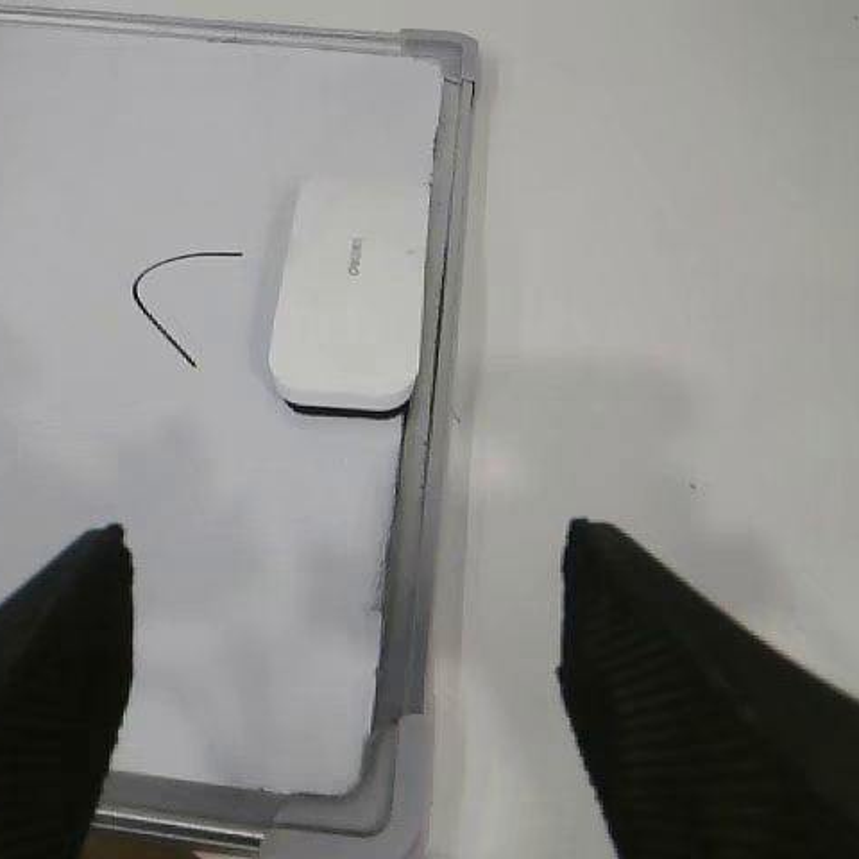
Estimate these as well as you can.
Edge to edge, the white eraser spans 6.1 centimeters.
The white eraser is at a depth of 36.7 centimeters.
